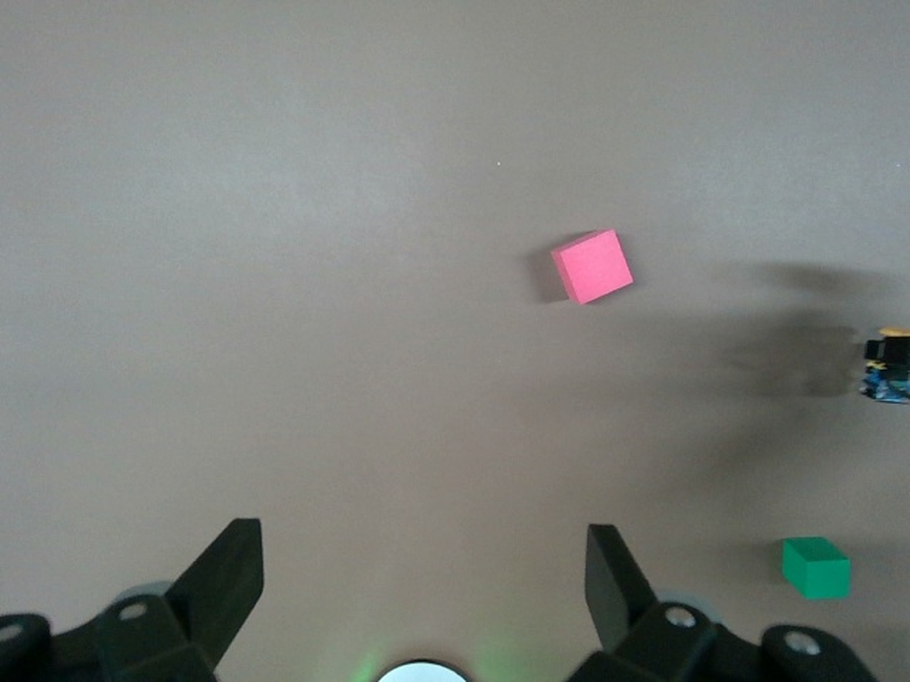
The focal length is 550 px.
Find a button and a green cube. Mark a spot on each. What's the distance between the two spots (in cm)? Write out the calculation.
Button: at (889, 365), depth ≈ 52.0 cm
Green cube: at (816, 566), depth ≈ 63.5 cm
Difference across the image ≈ 23.7 cm
Depth difference = 63.5 - 52.0 = 11.5 cm
Total distance = sqrt(difference across the image^2 + depth difference^2) = sqrt(23.7^2 + 11.5^2) = 26.3 cm
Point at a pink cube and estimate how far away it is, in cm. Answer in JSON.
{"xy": [595, 266], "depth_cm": 56.6}
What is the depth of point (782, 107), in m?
0.585
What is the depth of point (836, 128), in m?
0.588
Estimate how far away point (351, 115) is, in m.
0.595
